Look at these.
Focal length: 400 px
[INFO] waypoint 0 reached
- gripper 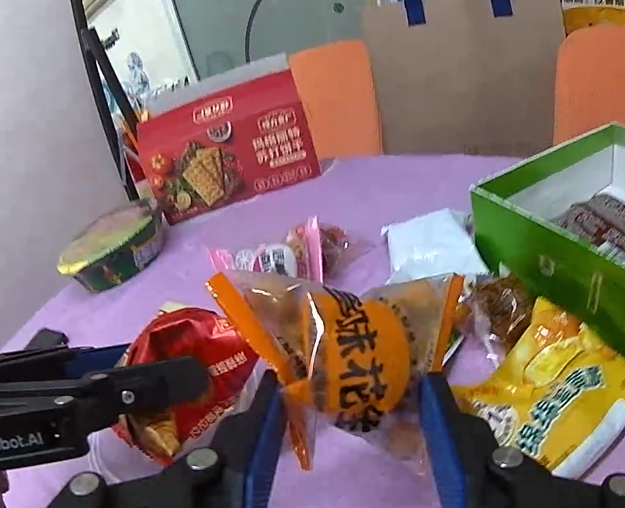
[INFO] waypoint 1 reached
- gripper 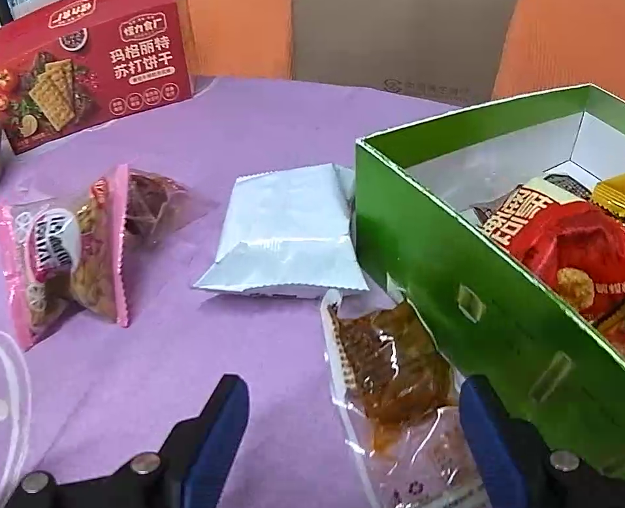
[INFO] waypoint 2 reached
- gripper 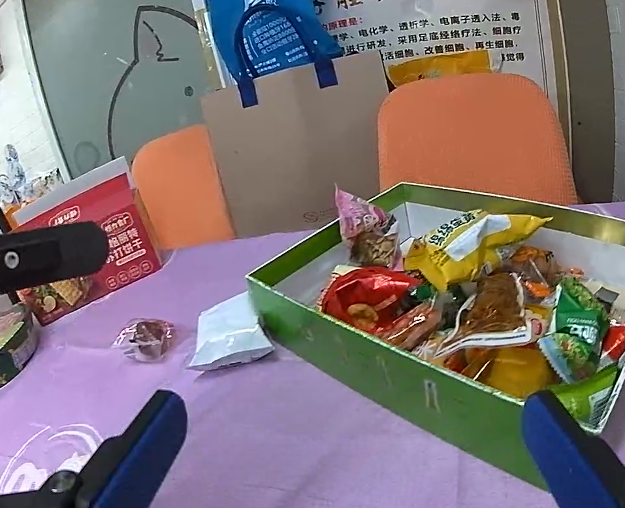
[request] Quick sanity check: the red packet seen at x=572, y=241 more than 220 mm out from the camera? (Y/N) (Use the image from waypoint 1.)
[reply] N
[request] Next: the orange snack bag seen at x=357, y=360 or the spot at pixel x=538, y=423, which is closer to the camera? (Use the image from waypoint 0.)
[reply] In the depth comparison of the orange snack bag seen at x=357, y=360 and the spot at pixel x=538, y=423, the closer one is the orange snack bag seen at x=357, y=360.
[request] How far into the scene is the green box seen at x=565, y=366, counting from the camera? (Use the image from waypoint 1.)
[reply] From where the picture was taken, the green box seen at x=565, y=366 is about 93 mm away.
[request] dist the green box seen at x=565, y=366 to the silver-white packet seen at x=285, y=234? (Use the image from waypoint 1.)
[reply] A straight line from the green box seen at x=565, y=366 to the silver-white packet seen at x=285, y=234 would be 122 mm long.
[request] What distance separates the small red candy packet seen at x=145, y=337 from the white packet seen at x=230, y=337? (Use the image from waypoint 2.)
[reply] The vector from the small red candy packet seen at x=145, y=337 to the white packet seen at x=230, y=337 has a length of 99 mm.
